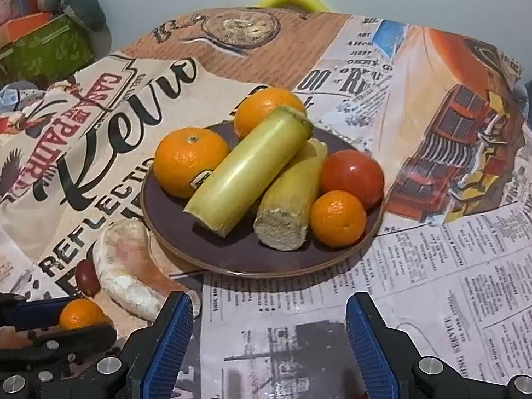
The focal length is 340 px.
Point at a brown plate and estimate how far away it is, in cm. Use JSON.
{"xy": [238, 254], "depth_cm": 23.1}
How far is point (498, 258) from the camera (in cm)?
21.6
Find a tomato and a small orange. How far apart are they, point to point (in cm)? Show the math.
Tomato: pixel (348, 170), depth ~ 23.9 cm
Small orange: pixel (187, 152), depth ~ 24.6 cm
Offset in the image plane ~ 11.9 cm
Depth offset = 24.6 - 23.9 = 0.7 cm
Distance = sqrt(offset in the image plane**2 + depth offset**2) = sqrt(11.9**2 + 0.7**2) = 11.9 cm
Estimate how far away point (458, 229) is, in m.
0.24
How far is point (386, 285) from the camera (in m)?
0.22
